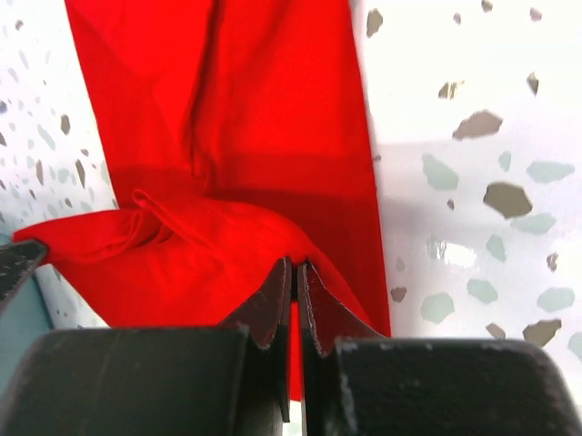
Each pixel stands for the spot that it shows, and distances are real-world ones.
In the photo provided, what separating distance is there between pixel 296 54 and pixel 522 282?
0.167 m

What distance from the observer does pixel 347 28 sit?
181 mm

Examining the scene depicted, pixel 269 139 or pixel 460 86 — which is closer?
pixel 460 86

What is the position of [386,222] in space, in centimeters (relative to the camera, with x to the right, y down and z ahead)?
(4.9, -0.1, 20.2)

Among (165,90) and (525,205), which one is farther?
(165,90)

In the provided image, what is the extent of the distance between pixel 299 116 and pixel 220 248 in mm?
87

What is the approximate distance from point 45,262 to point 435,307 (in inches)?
9.83

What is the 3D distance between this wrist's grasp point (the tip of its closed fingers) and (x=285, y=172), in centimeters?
8.2

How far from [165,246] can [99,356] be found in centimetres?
20.6

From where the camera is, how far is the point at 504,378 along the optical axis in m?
0.031

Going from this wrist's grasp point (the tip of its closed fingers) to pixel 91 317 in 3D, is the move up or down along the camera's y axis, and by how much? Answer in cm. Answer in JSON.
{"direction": "down", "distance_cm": 8.7}

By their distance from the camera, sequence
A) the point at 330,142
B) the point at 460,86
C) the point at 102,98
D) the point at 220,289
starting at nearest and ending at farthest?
the point at 460,86 < the point at 330,142 < the point at 220,289 < the point at 102,98

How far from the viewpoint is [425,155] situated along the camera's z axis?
0.182m

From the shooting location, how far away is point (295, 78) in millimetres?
199

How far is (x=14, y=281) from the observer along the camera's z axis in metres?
0.219

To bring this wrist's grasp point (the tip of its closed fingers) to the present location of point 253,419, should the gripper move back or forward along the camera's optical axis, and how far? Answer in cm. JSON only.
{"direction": "back", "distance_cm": 10.3}

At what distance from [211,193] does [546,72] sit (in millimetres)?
195

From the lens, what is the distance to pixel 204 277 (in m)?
0.225

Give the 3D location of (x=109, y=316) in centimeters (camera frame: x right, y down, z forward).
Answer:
(-14.0, 6.9, 26.4)

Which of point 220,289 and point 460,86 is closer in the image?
point 460,86

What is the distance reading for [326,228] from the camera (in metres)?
0.212

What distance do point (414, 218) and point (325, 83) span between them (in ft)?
0.288

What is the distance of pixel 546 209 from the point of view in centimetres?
16.3

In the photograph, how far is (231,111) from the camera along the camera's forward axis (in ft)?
0.726

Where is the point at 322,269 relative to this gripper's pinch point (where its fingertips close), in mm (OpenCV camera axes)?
(12, 3, 11)

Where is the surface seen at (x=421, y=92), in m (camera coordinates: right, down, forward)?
(0.061, -0.065, 0.175)

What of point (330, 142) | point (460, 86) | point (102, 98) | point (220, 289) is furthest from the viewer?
point (102, 98)
